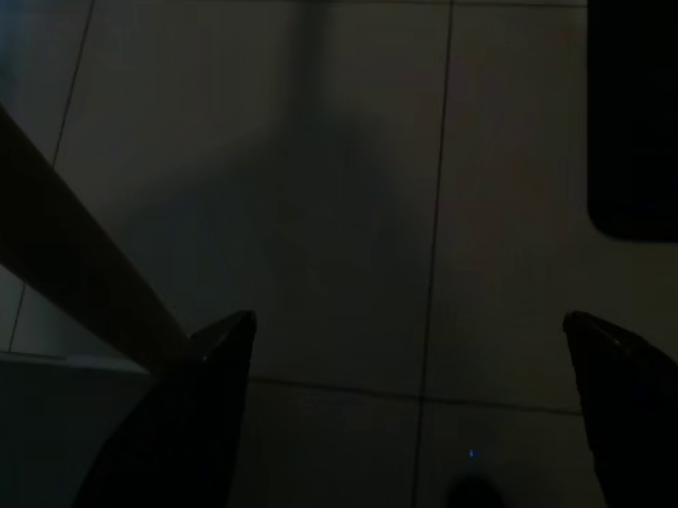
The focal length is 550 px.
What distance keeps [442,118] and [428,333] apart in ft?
0.992

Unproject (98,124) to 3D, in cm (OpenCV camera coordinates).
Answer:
(-35.7, -19.3, 83.6)

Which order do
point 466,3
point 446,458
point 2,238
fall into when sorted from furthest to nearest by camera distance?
point 466,3 > point 446,458 > point 2,238

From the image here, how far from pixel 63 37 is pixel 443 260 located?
2.248 ft

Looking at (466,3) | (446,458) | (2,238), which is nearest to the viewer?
(2,238)

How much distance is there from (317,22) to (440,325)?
0.493 m

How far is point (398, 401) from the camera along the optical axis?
2.161ft

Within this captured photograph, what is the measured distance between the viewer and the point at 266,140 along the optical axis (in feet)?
2.632

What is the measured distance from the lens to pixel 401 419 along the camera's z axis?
653mm

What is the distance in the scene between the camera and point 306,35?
830mm

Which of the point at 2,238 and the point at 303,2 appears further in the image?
the point at 303,2

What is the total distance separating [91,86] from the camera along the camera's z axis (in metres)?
0.850

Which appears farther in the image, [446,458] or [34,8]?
[34,8]

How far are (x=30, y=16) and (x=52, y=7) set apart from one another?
0.037 metres

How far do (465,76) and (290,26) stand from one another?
27.7cm

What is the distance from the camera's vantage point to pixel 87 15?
0.884 meters

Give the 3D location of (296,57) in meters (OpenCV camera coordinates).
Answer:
(-0.062, -0.292, 0.825)

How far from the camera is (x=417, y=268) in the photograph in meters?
0.701

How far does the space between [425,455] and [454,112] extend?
45.9 centimetres

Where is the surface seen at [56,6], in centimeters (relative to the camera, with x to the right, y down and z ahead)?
(-44.6, -39.2, 89.4)

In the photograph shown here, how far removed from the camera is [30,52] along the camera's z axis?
880mm

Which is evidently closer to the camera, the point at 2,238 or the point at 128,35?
the point at 2,238

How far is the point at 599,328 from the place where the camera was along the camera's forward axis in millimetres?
94
